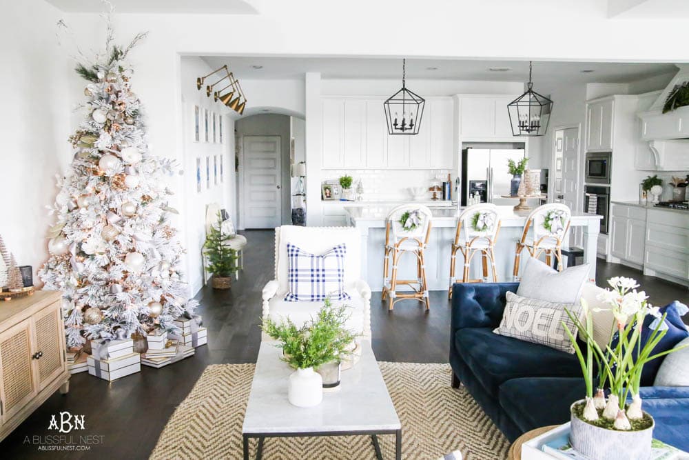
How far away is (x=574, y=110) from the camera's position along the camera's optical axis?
930 centimetres

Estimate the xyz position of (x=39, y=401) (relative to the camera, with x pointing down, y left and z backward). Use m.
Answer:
(0.96, 1.71, -3.23)

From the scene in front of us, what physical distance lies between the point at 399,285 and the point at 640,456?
15.6ft

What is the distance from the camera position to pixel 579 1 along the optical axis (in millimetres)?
5012

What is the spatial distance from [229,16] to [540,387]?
3.83 metres

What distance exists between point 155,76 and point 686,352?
4.25 m

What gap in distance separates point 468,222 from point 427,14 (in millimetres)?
2034

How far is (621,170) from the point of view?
827 cm

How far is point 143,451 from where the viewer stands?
2.96 m

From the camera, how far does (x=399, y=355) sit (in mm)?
4379

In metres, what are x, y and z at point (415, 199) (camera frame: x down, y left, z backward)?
(-0.47, -1.10, -8.87)

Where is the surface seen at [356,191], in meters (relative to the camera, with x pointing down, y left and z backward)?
(-0.59, -0.18, -8.74)

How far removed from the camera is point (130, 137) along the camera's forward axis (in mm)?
4066

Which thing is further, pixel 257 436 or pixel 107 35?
pixel 107 35

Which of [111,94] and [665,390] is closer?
[665,390]

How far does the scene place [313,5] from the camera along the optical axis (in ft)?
16.0

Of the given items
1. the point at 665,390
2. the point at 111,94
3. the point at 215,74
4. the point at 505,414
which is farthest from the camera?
the point at 215,74

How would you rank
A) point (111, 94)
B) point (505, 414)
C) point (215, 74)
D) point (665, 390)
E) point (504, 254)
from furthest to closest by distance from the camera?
1. point (215, 74)
2. point (504, 254)
3. point (111, 94)
4. point (505, 414)
5. point (665, 390)

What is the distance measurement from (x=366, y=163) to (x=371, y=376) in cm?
618

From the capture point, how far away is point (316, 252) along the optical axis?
4391 millimetres

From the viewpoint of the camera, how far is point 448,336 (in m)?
4.86

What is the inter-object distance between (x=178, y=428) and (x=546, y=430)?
6.69 ft

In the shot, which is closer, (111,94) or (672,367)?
(672,367)
